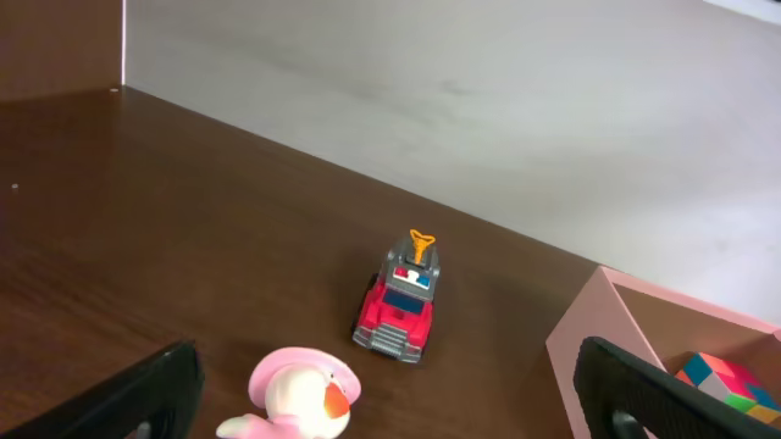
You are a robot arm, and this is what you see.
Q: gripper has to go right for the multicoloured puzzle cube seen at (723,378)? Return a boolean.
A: True
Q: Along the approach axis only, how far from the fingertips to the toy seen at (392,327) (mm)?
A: 169 millimeters ahead.
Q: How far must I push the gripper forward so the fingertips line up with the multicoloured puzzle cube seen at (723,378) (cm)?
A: I'd say 18.7 centimeters.
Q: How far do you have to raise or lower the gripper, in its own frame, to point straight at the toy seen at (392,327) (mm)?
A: It's 138 millimeters down.
